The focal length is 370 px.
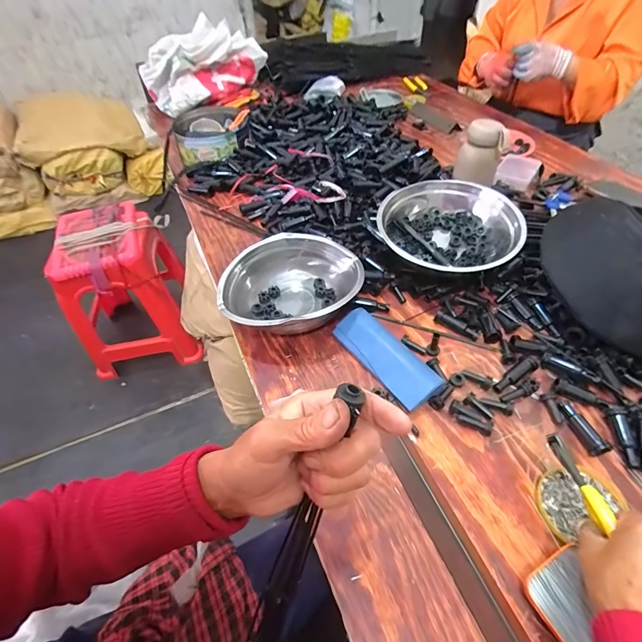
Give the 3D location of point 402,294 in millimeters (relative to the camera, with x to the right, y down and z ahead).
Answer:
(135, -43, 605)

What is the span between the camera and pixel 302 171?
853 millimetres

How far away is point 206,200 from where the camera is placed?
2.644 ft

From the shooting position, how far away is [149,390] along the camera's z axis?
1367 mm

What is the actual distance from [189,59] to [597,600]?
140.3cm

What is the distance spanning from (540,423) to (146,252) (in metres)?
1.217

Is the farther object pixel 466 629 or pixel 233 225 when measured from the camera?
pixel 233 225

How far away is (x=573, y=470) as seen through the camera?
1.213ft

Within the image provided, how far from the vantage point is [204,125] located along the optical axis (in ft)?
3.157

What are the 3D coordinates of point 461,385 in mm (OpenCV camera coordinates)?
(187, 86, 486)

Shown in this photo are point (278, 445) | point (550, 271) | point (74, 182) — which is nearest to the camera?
point (278, 445)

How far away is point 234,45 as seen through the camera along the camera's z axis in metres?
1.109

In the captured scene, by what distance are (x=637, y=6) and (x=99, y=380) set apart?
6.693 ft

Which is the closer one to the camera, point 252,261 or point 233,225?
point 252,261

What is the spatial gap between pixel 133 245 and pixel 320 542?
1.129m

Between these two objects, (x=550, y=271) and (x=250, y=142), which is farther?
(x=250, y=142)

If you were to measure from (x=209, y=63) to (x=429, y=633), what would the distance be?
1.378 meters

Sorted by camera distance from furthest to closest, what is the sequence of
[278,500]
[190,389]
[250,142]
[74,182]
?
[74,182] > [190,389] > [250,142] > [278,500]

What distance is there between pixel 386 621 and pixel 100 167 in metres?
2.350

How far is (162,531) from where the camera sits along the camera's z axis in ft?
0.935

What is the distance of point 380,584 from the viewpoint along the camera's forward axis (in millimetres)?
353

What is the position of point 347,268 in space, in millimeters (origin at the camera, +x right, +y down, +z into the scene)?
(42, -84, 588)

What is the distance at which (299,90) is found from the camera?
1213mm
